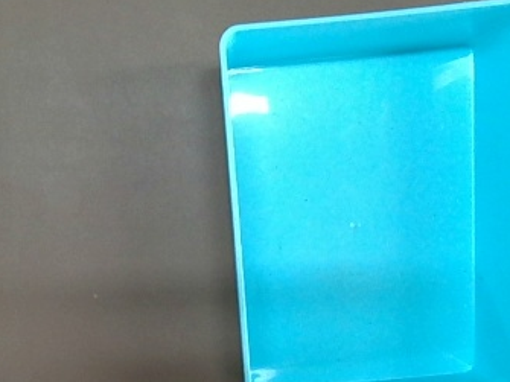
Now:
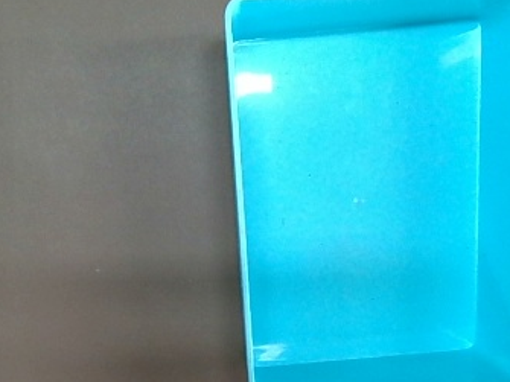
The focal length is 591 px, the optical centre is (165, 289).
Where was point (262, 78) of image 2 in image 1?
[258, 100]
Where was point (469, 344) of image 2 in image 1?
[468, 368]
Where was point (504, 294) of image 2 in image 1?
[502, 318]
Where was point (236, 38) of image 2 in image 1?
[231, 66]
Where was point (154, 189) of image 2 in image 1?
[151, 215]
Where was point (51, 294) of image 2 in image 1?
[48, 320]
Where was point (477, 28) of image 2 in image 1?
[469, 55]
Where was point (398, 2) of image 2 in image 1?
[390, 31]
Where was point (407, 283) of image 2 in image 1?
[404, 307]
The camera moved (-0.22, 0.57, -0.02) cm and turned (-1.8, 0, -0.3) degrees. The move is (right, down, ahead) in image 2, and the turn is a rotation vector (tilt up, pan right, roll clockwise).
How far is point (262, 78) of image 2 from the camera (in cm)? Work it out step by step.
Match in image 1: (258, 100)
Lens distortion: small
Corrected for the turn = (258, 100) rotated by (1.8, 0, 0.3) degrees = (260, 80)
Shift in x = 260 - 262 = -2 px, too small to triangulate
Depth by eye: about 51.2 cm
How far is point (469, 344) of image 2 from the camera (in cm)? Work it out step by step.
Match in image 1: (468, 368)
Lens distortion: small
Corrected for the turn = (468, 368) rotated by (1.8, 0, 0.3) degrees = (467, 351)
Shift in y = 351 - 344 = 7 px, too small to triangulate
Depth by eye: about 55.5 cm
